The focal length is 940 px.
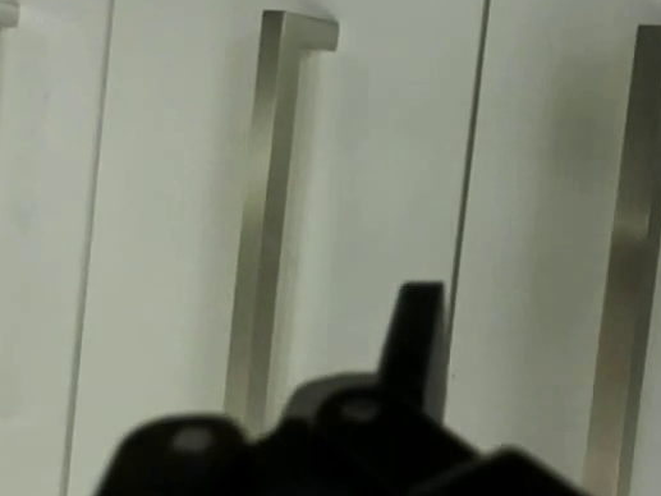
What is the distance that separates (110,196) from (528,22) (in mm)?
258

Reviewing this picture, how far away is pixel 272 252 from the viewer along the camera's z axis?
0.40m

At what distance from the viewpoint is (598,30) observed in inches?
12.77

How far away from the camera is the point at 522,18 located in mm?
347

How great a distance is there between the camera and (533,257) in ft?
1.13

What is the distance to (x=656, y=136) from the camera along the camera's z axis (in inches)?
10.95

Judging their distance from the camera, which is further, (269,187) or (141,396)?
(141,396)

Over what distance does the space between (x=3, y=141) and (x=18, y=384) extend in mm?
138

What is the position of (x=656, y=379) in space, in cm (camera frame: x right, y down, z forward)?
(11.0, 4.5, 30.8)

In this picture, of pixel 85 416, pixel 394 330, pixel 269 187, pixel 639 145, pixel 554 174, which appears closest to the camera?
pixel 394 330

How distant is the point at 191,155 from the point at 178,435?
0.37 meters

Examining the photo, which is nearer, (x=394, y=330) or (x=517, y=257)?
(x=394, y=330)

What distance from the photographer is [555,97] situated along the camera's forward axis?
33.6 cm

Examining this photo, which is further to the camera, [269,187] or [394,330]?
[269,187]

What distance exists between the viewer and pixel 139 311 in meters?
0.50

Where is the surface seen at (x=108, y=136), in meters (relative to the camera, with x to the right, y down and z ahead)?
(-0.112, -0.059, 0.517)

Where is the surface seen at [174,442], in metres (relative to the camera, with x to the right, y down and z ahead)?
(-0.017, 0.022, 0.112)

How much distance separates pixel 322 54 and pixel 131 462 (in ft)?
1.06

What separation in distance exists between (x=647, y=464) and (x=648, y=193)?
9.8 centimetres

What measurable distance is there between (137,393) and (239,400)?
0.11 meters

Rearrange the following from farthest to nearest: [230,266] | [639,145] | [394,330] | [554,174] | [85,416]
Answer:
1. [85,416]
2. [230,266]
3. [554,174]
4. [639,145]
5. [394,330]

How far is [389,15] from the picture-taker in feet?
1.29

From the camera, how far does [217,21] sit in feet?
1.51
